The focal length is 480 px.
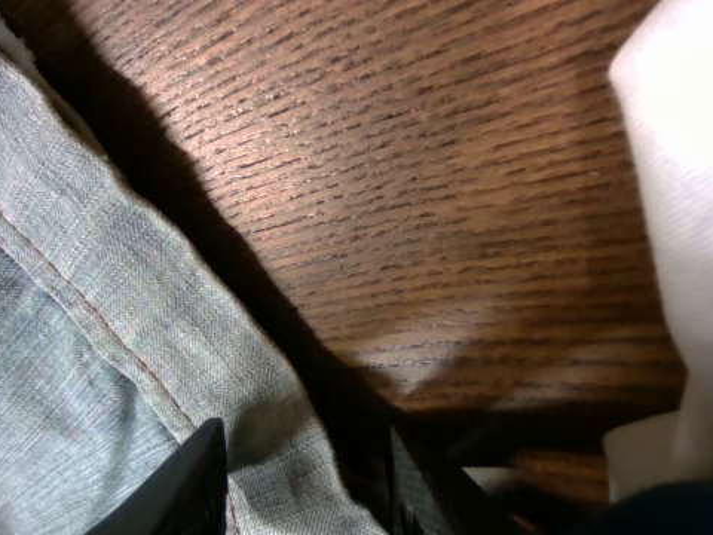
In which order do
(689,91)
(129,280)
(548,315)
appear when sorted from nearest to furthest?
(689,91), (548,315), (129,280)

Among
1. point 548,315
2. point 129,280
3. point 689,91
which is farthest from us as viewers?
point 129,280

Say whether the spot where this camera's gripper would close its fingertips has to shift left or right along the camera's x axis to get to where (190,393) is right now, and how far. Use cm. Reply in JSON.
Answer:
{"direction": "left", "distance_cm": 2.8}

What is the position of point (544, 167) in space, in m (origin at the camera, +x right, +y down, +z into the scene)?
(0.025, -0.013, 0.066)

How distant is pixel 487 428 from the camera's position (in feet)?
0.29

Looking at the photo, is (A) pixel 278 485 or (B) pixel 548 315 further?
(A) pixel 278 485

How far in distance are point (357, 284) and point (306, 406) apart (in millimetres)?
28

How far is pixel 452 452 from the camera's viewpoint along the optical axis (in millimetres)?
93

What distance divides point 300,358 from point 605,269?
5.6 centimetres

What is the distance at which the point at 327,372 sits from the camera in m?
0.10

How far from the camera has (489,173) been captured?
69mm

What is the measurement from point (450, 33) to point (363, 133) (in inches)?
0.70

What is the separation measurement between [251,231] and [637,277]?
0.06 m

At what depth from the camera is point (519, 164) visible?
0.219 feet

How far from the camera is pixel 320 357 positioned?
95 mm

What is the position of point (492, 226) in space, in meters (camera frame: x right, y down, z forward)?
(0.020, -0.006, 0.072)

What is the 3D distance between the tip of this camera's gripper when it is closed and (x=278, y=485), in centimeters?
1.6

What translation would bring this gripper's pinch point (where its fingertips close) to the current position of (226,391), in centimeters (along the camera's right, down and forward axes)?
(-1.9, -0.9, 0.3)

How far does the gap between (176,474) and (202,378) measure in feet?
0.11

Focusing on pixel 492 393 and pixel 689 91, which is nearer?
pixel 689 91

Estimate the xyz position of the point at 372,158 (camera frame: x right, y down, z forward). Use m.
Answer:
(0.002, -0.017, 0.074)

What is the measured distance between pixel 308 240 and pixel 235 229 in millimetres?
15

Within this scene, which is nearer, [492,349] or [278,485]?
[492,349]

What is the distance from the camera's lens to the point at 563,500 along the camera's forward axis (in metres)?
0.09

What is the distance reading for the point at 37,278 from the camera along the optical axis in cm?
10.6

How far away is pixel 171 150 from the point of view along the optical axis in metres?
0.09
